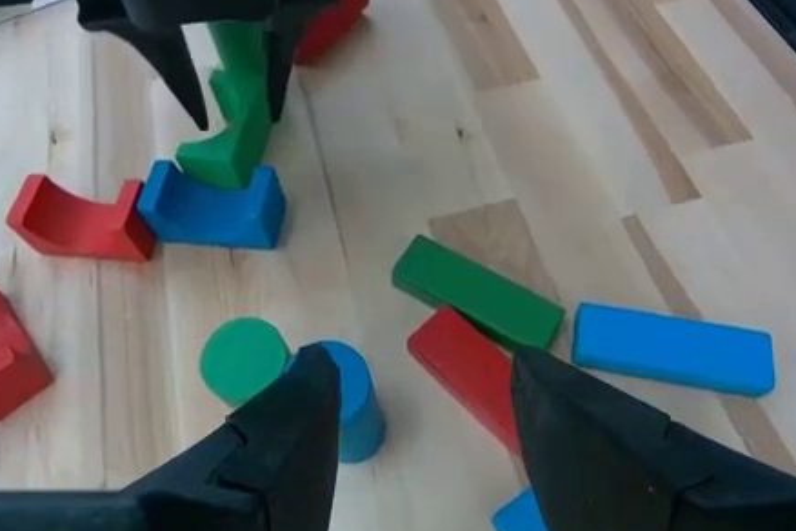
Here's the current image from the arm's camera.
1. Rebuilding this photo as paper cutout layers, should the red arch block @ (77, 226) be placed behind the blue cylinder @ (362, 422)?
Yes.
2. If a robot mixed up left and right and fetched what it thought was the left one of the green bar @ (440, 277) and the red arch block @ (77, 226) in this image, which would it bring, the green bar or the red arch block @ (77, 226)?
The green bar.
3. If the green bar were moved to the other side of the red arch block @ (77, 226), which way would it travel in the picture, right or left?
Left.
4. Suppose the picture is drawn on a screen starting at its bottom row. Which shows up first, the green bar or the blue cylinder @ (362, 422)?
The blue cylinder.
